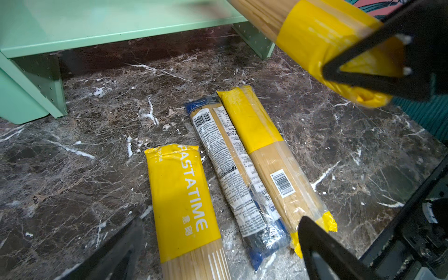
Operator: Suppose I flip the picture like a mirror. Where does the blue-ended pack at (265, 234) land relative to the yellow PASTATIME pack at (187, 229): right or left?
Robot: Left.
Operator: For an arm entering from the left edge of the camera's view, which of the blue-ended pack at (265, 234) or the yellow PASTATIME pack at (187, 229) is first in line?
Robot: The yellow PASTATIME pack.
